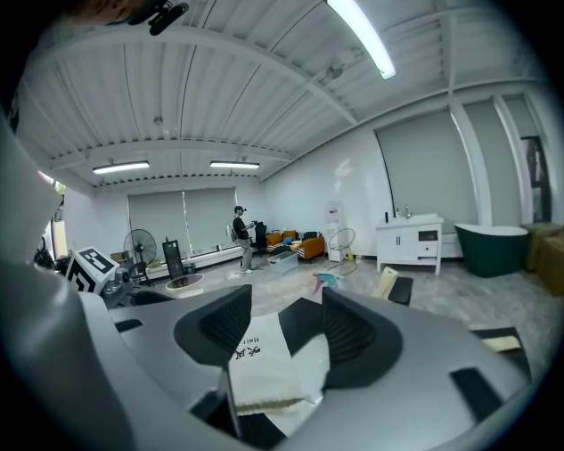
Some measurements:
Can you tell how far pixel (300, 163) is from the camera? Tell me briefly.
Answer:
The distance between the lens and pixel (300, 163) is 337 cm.
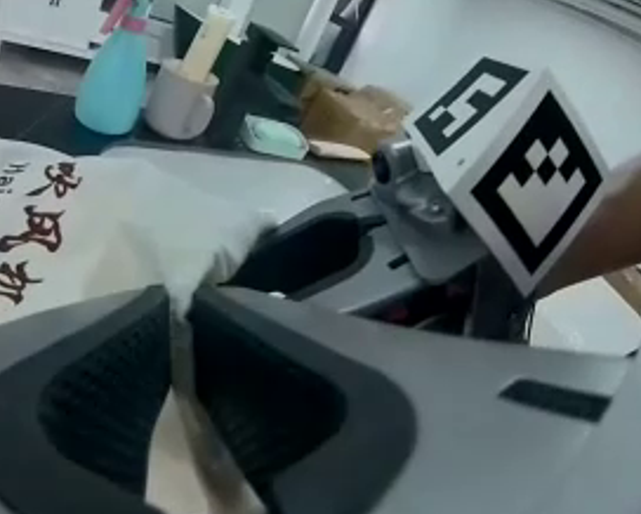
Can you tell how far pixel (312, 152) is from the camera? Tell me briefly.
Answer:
The distance between the lens and pixel (312, 152) is 65 cm.
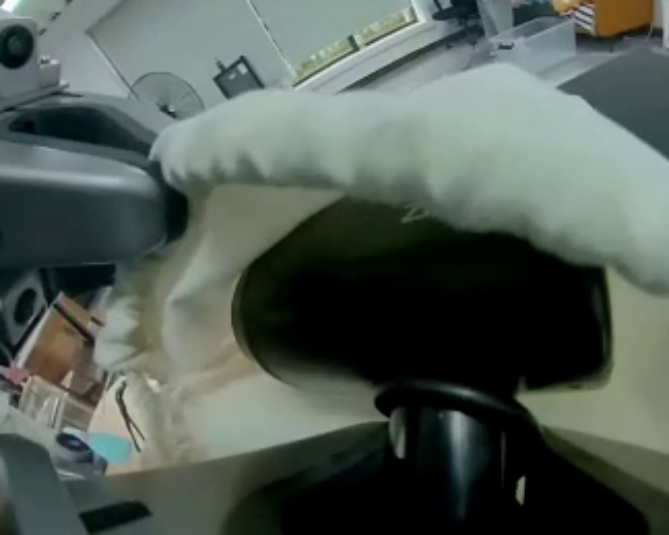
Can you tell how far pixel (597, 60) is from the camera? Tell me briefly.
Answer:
The distance between the lens and pixel (597, 60) is 142 cm.
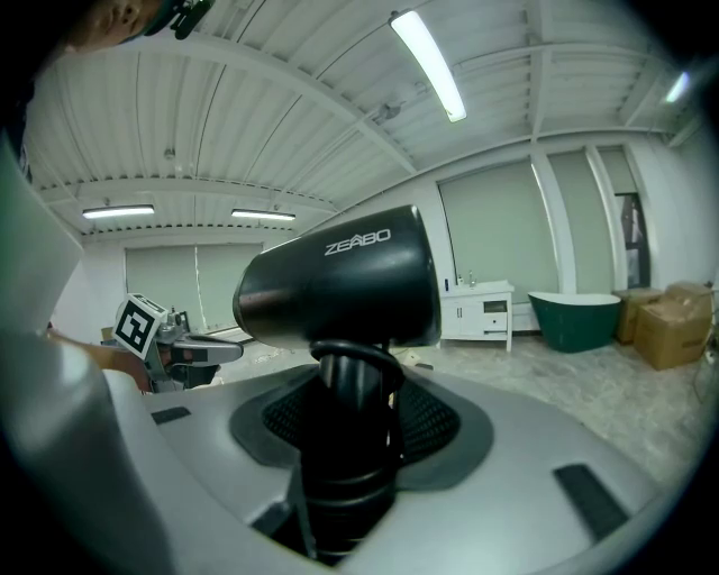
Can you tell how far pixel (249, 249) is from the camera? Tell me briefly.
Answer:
The distance between the lens and pixel (249, 249) is 389 cm.
